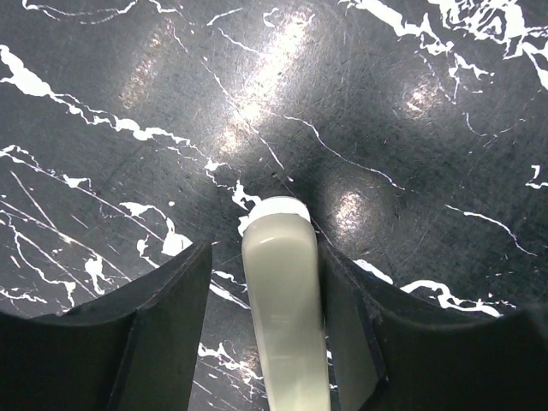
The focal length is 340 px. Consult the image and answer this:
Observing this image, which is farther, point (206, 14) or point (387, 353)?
point (206, 14)

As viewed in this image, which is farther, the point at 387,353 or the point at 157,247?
the point at 157,247

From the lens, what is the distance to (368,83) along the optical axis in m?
0.154

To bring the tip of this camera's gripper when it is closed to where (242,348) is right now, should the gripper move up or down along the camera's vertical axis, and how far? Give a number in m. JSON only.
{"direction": "down", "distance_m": 0.060}

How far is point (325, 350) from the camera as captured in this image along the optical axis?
0.136m

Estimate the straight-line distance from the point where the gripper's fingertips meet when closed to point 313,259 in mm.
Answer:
34

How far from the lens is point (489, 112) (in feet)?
0.506

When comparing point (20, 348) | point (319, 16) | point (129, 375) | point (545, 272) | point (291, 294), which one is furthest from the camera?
point (545, 272)

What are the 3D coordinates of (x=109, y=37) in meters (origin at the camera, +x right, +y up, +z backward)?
(-0.073, 0.079, -0.153)

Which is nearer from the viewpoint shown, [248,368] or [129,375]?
[129,375]

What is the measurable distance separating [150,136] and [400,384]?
0.146m

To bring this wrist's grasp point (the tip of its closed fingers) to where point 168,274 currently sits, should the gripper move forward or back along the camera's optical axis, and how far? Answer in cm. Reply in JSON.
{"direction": "back", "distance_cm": 4.9}

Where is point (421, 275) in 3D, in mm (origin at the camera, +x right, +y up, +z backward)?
(80, -35, -172)

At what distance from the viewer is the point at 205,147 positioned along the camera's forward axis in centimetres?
16.3

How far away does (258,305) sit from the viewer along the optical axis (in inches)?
4.99

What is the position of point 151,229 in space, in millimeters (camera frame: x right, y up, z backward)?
(-59, -11, -172)

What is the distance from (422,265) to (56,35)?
0.209 meters

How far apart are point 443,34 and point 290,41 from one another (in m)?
0.068

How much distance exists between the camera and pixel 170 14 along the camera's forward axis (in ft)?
0.494

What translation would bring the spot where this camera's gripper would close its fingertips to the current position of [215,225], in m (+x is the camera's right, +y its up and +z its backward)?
(-0.025, 0.009, -0.021)

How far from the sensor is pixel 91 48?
6.09 inches

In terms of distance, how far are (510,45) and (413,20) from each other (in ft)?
0.149

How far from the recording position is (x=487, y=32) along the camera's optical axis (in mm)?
147

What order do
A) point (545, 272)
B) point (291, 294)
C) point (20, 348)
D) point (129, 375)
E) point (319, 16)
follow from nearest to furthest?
point (20, 348), point (129, 375), point (291, 294), point (319, 16), point (545, 272)

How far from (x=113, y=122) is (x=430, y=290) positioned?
181mm

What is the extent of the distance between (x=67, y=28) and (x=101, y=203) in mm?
83

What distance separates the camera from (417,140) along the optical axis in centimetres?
15.8
